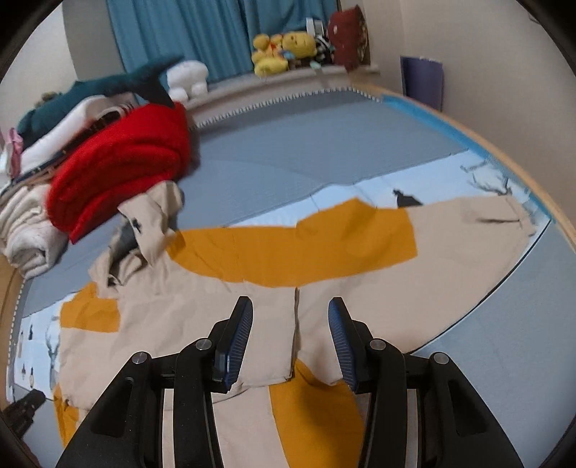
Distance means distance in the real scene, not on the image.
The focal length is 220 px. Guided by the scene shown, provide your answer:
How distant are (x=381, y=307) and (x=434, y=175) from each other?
1.144 feet

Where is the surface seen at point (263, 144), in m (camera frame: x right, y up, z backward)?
(-0.074, 0.297, -0.614)

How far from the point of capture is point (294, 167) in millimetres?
495

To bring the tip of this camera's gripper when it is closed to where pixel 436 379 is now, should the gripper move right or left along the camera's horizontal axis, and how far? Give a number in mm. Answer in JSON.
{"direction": "right", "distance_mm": 50}

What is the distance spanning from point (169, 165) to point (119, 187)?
181 mm

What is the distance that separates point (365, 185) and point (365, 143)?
0.633 ft

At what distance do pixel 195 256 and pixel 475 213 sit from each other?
20.27 inches

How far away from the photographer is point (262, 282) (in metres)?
0.309

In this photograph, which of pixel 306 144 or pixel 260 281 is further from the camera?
pixel 306 144

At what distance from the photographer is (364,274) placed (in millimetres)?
276

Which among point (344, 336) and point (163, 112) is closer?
point (344, 336)

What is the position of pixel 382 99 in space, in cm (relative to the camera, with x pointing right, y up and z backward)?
(39.6, 60.5, -72.6)

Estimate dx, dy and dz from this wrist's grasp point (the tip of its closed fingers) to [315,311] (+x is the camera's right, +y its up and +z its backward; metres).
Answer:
(0.031, -0.044, -0.124)

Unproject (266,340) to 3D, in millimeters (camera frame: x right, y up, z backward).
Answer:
(-27, -117, -250)

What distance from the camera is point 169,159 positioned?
511 millimetres

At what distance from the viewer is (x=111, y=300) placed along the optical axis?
305 millimetres

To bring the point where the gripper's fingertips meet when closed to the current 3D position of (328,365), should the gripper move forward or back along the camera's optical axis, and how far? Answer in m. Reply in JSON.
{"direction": "forward", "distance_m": 0.079}

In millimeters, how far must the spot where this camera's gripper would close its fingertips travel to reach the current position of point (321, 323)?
131

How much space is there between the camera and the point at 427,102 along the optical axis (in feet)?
2.411

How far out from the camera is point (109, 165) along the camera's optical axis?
16.90 inches

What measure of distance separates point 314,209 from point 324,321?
21.4 centimetres

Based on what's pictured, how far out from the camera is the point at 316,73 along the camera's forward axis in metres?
0.843

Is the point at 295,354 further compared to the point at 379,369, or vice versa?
the point at 295,354

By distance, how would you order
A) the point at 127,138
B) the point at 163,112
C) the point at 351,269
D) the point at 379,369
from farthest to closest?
the point at 163,112, the point at 127,138, the point at 351,269, the point at 379,369

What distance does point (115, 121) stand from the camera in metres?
0.447

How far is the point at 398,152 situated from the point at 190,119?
0.920 m

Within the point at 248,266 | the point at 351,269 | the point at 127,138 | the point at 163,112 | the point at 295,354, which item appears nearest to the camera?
the point at 295,354
